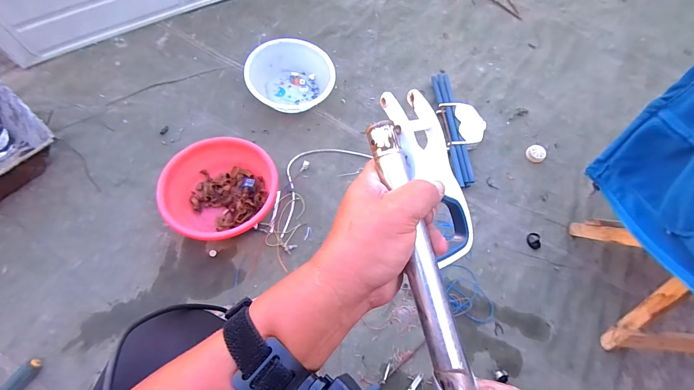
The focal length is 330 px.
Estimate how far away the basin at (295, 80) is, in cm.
96.9
